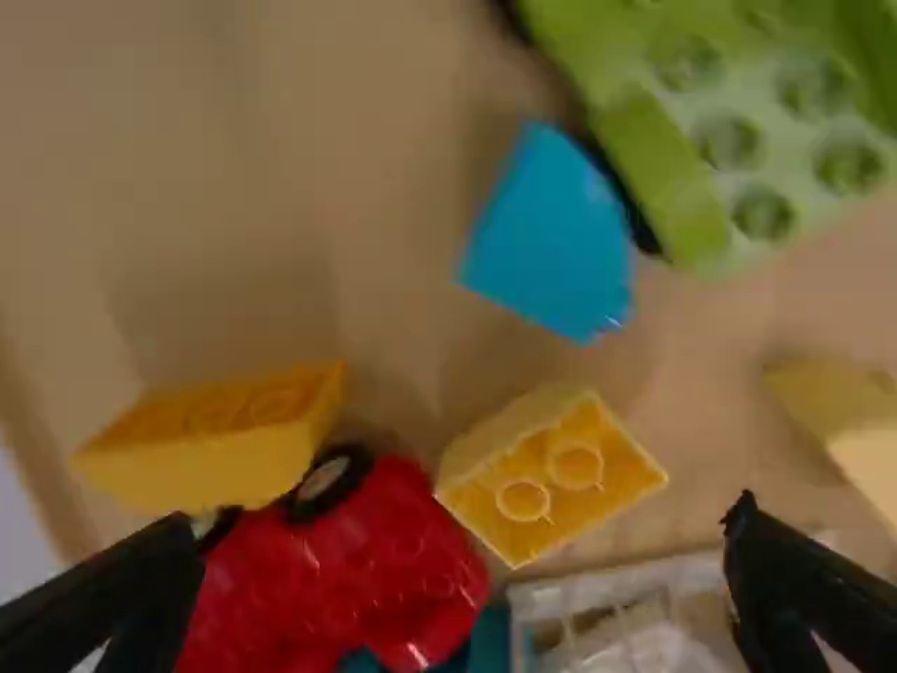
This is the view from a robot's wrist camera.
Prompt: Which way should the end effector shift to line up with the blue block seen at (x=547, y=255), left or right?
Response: Easy: right.

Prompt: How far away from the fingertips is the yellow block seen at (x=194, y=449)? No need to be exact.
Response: 7 centimetres.

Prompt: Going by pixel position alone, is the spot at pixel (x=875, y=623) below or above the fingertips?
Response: In the image, the spot at pixel (x=875, y=623) is below the fingertips.

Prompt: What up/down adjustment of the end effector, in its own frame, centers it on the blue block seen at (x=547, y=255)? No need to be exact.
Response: Offset is 4 centimetres up.

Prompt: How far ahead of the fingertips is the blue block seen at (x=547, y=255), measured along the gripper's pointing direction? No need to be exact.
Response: I'd say 3 centimetres.

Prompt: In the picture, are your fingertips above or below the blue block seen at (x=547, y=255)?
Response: The fingertips appear below the blue block seen at (x=547, y=255) in the picture.

